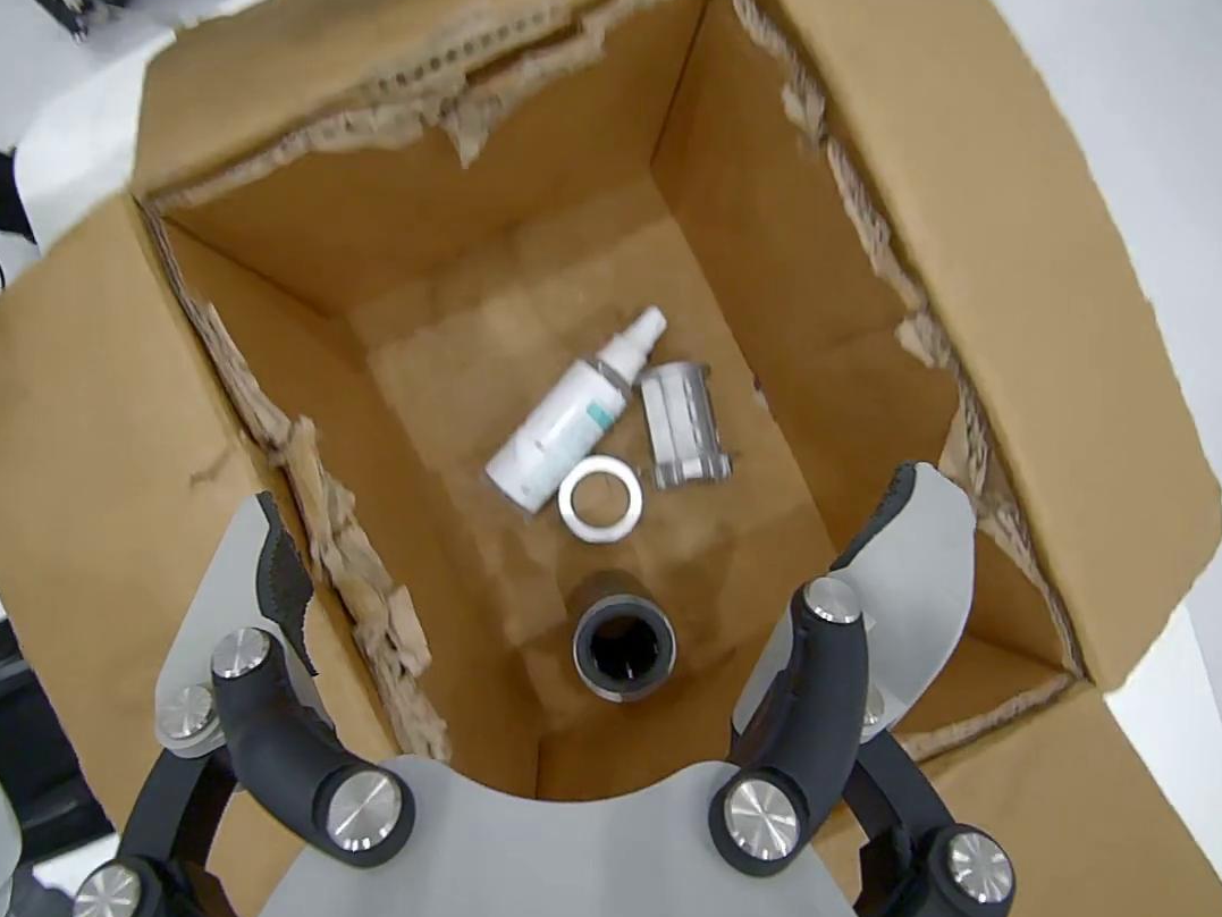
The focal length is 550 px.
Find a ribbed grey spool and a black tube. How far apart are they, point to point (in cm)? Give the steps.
Ribbed grey spool: at (689, 427), depth: about 29.7 cm
Black tube: at (625, 647), depth: about 29.0 cm
Offset in the image plane: about 12.3 cm
Depth offset = 29.7 - 29.0 = 0.7 cm
Distance = sqrt(offset in the image plane^2 + depth offset^2) = sqrt(12.3^2 + 0.7^2) = 12.3 cm
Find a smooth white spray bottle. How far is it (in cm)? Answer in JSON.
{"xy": [570, 417], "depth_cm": 30.3}
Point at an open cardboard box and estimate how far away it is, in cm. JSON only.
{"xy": [524, 233], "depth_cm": 33.4}
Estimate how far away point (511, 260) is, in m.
0.334
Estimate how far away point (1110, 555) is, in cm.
18.6
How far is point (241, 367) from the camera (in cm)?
19.1
